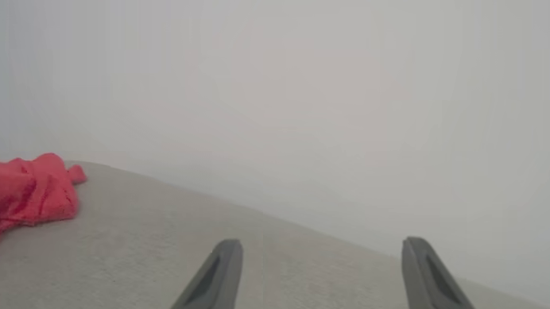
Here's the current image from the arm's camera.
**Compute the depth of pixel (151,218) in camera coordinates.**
41.8 centimeters.

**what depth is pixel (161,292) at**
30.8 centimeters.

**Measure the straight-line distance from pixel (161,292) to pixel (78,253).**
9.9 centimeters.

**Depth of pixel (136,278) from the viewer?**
32.4 centimeters.

